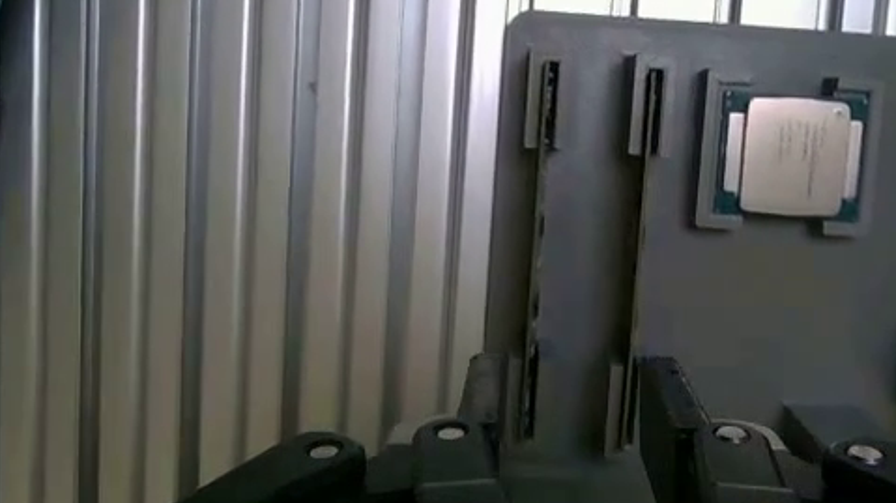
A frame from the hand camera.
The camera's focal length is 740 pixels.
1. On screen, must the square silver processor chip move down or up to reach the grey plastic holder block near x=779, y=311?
down
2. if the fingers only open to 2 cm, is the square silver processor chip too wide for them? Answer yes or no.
yes
